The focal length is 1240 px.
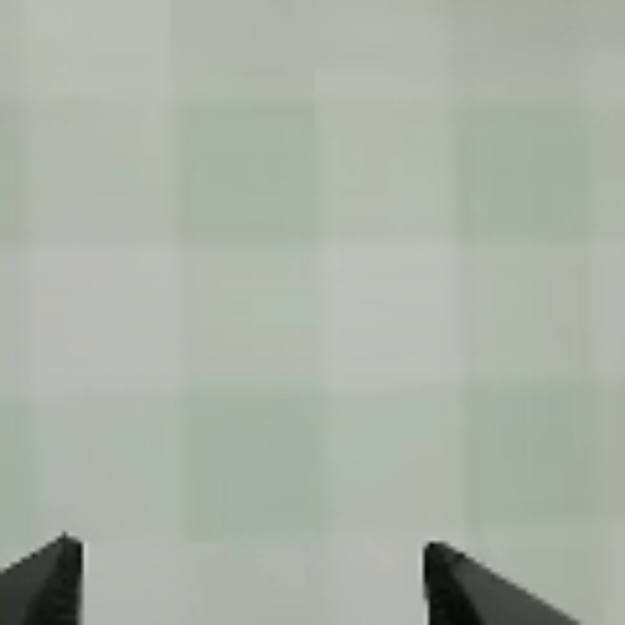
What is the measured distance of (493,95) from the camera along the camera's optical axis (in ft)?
1.130

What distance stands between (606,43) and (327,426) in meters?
0.132

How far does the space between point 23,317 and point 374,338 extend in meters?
0.092

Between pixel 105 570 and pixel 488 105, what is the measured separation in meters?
0.161

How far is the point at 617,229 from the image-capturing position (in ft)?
1.143

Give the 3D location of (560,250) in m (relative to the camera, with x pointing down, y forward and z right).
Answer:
(-0.017, 0.345, 0.068)

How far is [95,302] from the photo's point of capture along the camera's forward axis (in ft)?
1.049

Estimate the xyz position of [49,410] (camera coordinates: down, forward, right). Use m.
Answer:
(0.025, 0.315, -0.067)

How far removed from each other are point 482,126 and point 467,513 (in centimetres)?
10.5

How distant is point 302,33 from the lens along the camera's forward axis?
336 millimetres

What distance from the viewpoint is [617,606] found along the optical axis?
0.338m

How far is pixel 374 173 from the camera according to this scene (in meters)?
0.337

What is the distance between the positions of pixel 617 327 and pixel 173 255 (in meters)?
0.124

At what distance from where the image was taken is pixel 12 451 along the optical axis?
312 mm

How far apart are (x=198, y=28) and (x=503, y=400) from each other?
0.128 metres

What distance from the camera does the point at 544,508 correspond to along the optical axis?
1.106ft

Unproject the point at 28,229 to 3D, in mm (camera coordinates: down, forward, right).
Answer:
(-21, 318, -73)

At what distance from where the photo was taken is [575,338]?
0.344 m
